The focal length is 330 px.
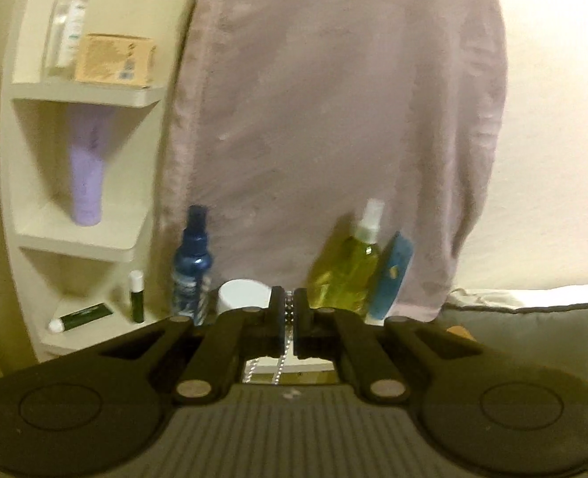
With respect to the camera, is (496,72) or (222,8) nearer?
(222,8)

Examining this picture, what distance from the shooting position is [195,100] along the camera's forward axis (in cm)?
27.2

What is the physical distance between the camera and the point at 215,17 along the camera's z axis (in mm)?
238

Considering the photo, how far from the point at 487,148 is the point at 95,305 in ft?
1.736

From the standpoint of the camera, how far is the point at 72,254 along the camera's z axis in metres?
0.227

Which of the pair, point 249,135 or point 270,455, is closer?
point 270,455

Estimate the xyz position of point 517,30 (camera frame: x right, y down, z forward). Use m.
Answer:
(0.352, -0.316, 0.346)

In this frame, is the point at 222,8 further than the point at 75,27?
Yes

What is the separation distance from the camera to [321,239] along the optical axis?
370 mm

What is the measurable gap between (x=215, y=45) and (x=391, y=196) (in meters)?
0.249

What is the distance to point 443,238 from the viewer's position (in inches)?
16.29

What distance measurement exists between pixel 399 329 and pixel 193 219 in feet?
0.782

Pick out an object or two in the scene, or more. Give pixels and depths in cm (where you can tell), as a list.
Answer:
- mauve towel (335,110): 30.8 cm
- silver bead chain (281,365)

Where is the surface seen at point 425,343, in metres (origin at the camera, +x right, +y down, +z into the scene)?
(0.035, 0.028, 0.081)

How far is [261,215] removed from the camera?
0.338 meters

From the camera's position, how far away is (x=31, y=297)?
0.789 ft

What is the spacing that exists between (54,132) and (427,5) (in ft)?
1.355

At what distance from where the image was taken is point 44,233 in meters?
0.218
